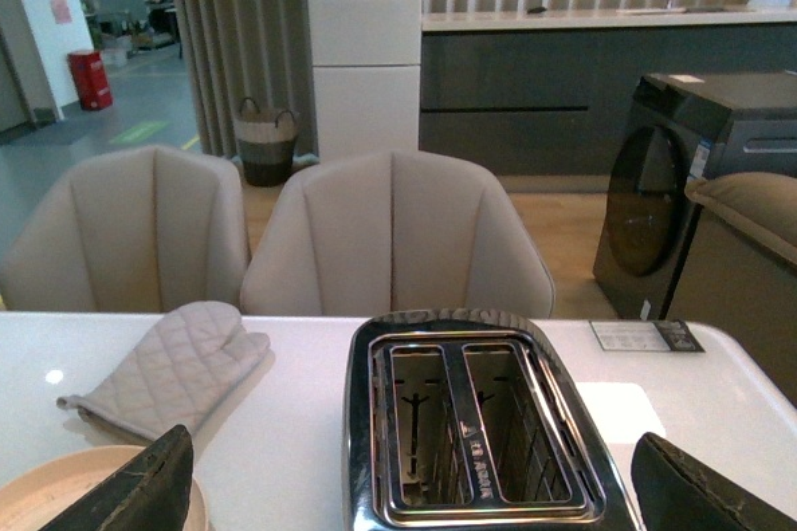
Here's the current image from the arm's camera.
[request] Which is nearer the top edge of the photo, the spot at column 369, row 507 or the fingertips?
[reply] The fingertips.
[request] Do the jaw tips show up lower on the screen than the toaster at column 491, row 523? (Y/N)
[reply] N.
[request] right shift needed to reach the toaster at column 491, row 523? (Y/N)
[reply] Y.
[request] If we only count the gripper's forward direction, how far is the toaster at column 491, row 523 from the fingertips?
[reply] Around 10.7 cm.
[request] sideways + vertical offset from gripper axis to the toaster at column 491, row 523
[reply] Right by 5.4 cm, then down by 15.0 cm.
